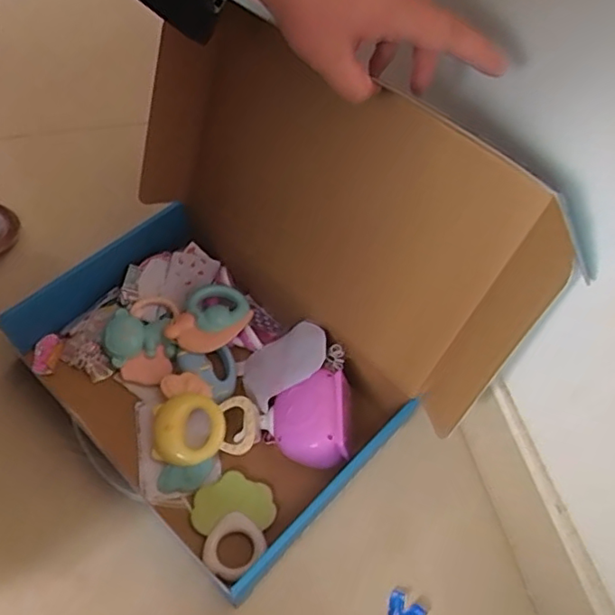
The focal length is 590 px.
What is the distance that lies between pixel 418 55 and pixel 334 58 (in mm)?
67

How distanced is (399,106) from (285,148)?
15.4 centimetres

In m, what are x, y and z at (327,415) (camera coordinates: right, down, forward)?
(0.018, 0.096, 0.518)

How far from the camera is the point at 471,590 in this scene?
51.9cm

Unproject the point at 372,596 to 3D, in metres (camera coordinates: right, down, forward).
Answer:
(0.057, 0.254, 0.517)

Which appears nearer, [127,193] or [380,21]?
[380,21]

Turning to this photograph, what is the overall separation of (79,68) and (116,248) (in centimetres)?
29.5

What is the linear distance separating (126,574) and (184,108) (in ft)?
1.469

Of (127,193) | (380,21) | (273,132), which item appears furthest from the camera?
(127,193)

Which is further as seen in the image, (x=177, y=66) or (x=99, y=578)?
(x=177, y=66)

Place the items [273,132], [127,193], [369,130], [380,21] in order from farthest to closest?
[127,193] → [273,132] → [369,130] → [380,21]

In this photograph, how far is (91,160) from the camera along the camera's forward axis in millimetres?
798

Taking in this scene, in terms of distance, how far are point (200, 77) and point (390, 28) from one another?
0.302 meters

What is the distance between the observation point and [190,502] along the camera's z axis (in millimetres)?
525

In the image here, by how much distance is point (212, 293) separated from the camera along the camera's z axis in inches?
24.35

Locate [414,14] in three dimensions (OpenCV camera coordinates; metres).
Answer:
(0.059, -0.162, 0.320)

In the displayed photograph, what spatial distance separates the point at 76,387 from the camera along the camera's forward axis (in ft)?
1.953

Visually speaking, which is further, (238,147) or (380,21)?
(238,147)

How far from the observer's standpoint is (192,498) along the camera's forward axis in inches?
20.71

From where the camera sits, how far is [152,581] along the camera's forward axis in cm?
50.8

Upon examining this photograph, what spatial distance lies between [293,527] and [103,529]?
0.175 m

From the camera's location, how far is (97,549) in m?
0.516

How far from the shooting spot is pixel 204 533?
517 mm
